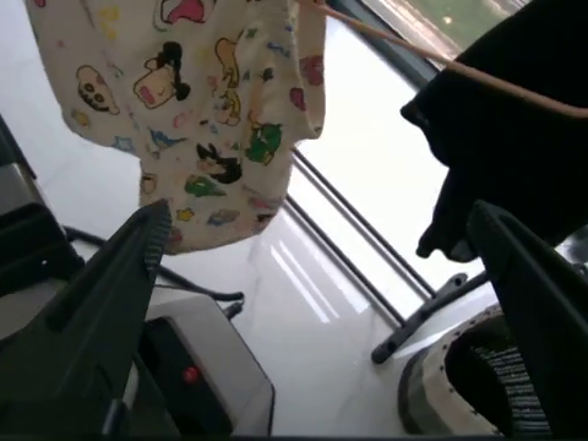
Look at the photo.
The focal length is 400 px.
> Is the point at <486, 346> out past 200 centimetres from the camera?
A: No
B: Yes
A
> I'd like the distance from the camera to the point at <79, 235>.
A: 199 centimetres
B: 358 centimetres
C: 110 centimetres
C
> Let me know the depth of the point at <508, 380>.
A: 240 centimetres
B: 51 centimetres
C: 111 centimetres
C
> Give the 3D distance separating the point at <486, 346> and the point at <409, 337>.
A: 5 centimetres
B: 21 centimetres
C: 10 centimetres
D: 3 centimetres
B
